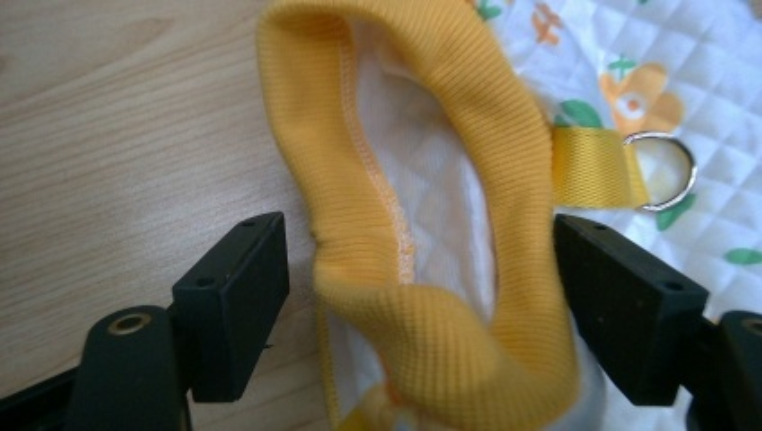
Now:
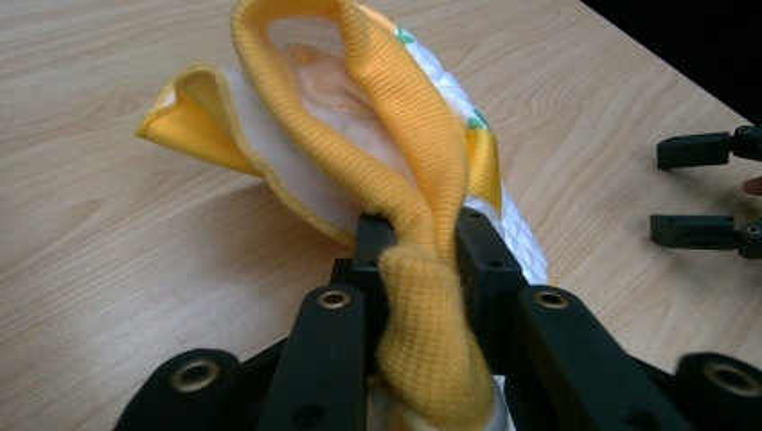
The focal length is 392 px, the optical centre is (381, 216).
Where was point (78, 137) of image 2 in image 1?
out of view
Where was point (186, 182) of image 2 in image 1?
hidden
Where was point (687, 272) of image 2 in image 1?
out of view
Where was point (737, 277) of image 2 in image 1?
out of view
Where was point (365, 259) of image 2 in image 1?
on the gripper
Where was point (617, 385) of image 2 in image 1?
on the gripper
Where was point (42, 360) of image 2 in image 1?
[63, 233]
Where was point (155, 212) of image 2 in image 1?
[243, 53]
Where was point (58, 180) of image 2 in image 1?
out of view
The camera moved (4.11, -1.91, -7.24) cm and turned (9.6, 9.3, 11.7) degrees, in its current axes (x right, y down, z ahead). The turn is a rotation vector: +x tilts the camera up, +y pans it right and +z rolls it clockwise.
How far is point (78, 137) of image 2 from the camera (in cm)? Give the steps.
Same point in image 1: out of view, so can't triangulate
Depth by eye: about 21.6 cm
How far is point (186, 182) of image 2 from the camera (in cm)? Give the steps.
Same point in image 1: hidden, so can't triangulate
Depth by eye: about 21.4 cm
